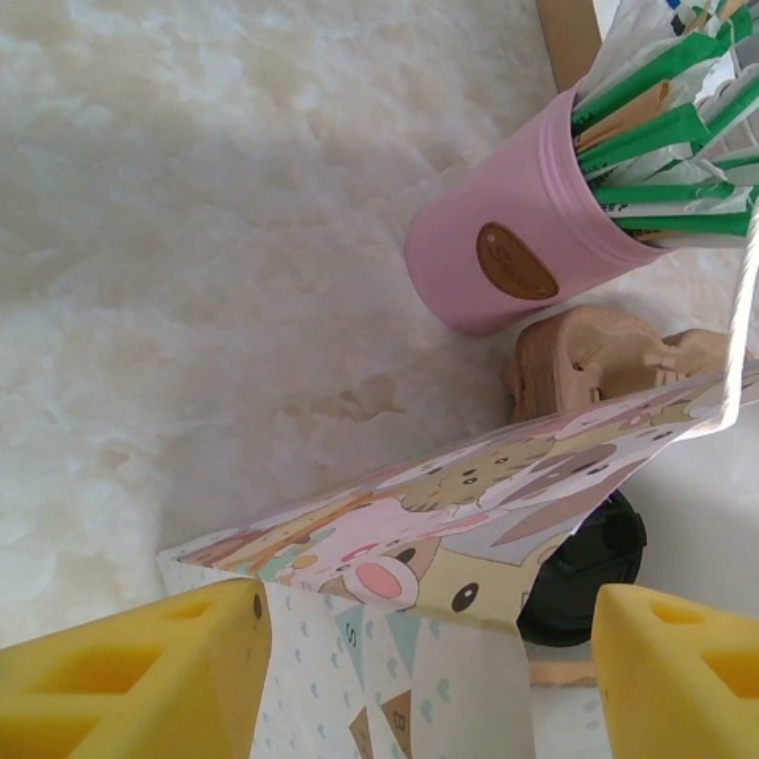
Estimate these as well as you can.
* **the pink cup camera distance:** 13.3 in
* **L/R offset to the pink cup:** 1.9 in right
